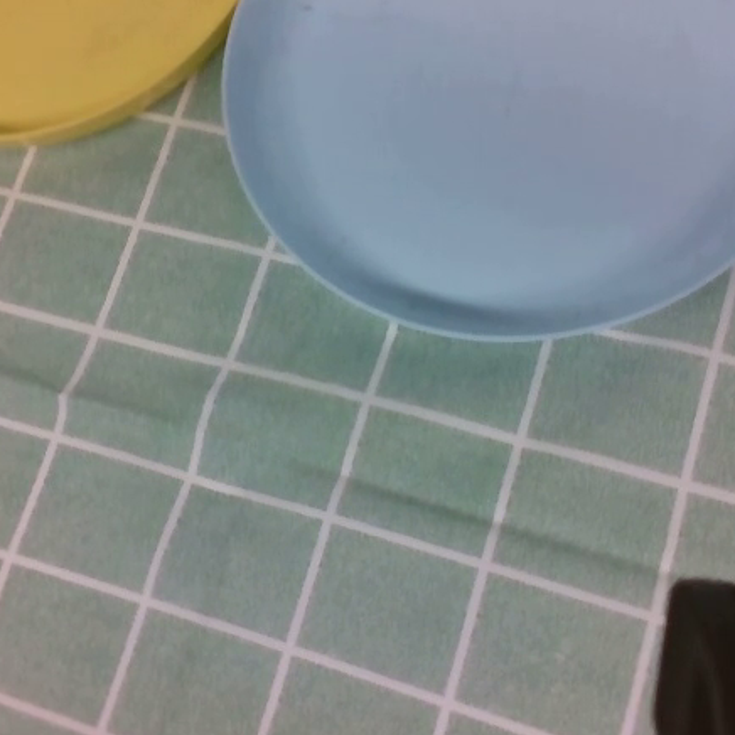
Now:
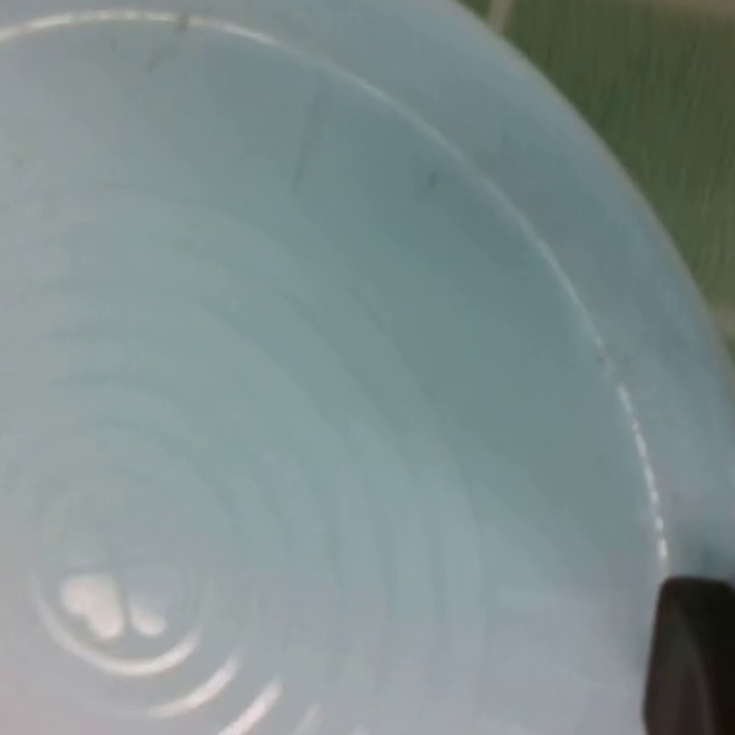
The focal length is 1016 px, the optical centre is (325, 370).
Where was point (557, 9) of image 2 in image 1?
out of view
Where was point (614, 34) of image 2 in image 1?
out of view
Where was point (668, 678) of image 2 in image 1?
on the gripper
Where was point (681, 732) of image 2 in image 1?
on the gripper
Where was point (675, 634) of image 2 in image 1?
on the gripper
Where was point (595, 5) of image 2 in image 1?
out of view
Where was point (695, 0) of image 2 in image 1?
out of view
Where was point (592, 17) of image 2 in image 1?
out of view
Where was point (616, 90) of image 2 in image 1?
out of view
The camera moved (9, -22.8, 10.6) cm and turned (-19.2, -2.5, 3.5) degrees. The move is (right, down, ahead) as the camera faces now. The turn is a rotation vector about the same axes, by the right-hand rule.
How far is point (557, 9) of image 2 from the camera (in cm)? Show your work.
In image 1: out of view, so can't triangulate
Depth by eye ~ 16.5 cm
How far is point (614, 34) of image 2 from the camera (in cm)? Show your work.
In image 1: out of view, so can't triangulate
Depth by eye ~ 16.5 cm
